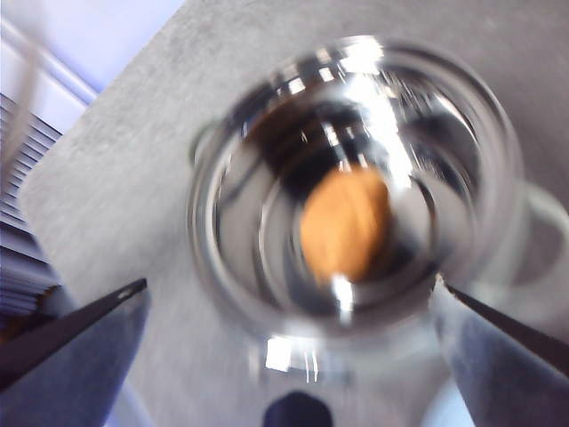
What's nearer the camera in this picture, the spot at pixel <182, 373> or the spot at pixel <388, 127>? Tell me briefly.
Should be the spot at pixel <388, 127>.

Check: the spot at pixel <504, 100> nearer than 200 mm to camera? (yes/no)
no

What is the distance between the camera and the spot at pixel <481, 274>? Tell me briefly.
About 221 mm.

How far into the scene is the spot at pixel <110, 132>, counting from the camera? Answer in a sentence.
That's 629 mm.

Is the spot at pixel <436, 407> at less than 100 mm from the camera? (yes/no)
no

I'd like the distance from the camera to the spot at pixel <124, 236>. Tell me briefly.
About 524 mm from the camera.

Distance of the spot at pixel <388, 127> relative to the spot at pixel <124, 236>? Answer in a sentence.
It comes to 367 mm.

